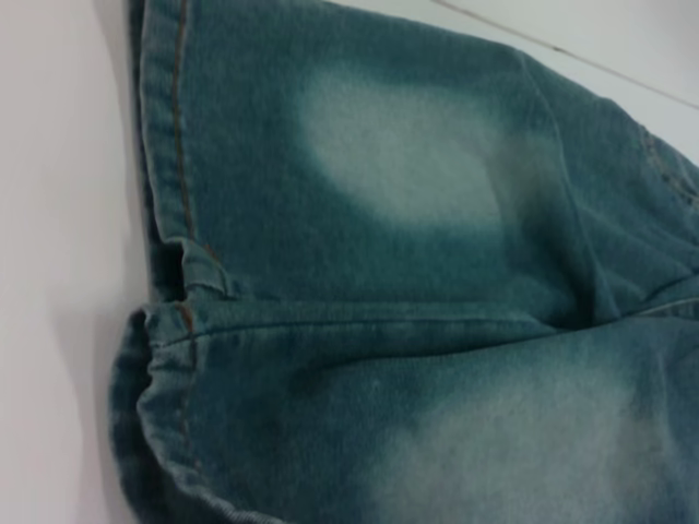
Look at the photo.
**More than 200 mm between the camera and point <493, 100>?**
Yes

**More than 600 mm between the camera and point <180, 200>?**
No

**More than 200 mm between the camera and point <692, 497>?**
Yes

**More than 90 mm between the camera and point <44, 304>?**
Yes

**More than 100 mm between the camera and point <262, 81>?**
Yes

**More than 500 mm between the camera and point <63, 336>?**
No

